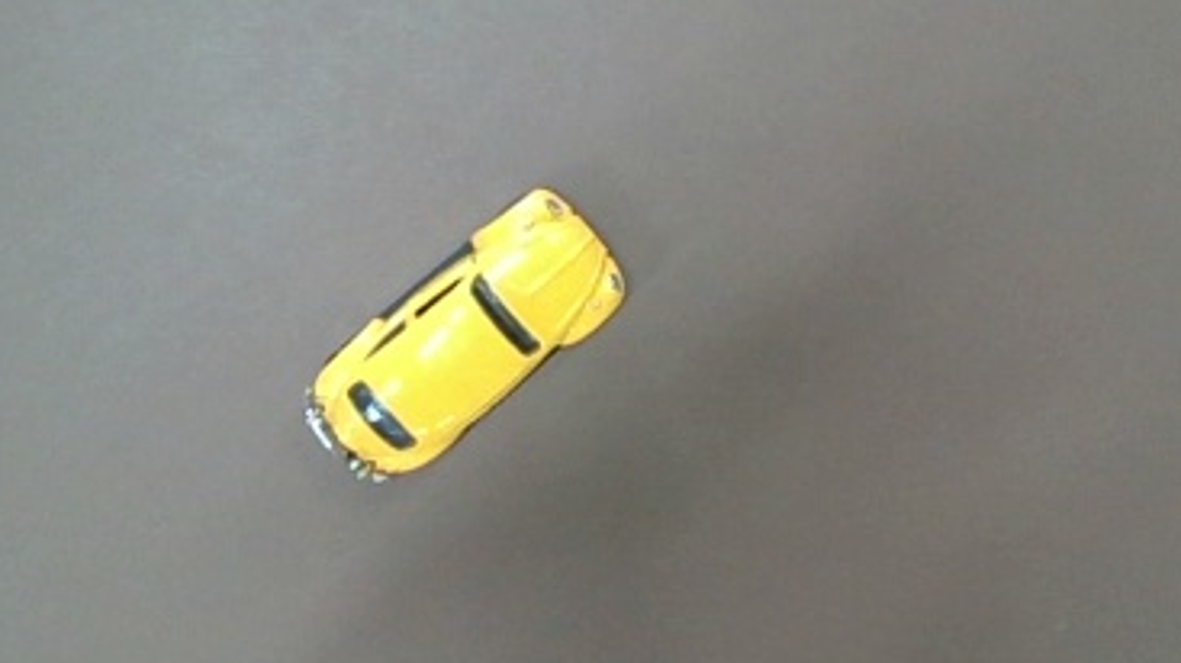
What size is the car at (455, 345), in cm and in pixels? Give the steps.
Physical size ≈ 11.1 cm
Opposite edges: (331, 446), (597, 232)
Apparent size = √((597 − 331)² + (446 − 232)²) = 341 px
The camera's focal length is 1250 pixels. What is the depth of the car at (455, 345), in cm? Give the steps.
Distance = focal length × physical size / apparent size = 1250 × 11.1 / 341 = 40.7 cm
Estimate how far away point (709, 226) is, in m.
0.42
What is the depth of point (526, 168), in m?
0.41
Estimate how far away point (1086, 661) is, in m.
0.47
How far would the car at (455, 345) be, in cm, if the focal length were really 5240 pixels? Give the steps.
Distance = focal length × physical size / apparent size = 5240 × 11.1 / 341 = 170.6 cm
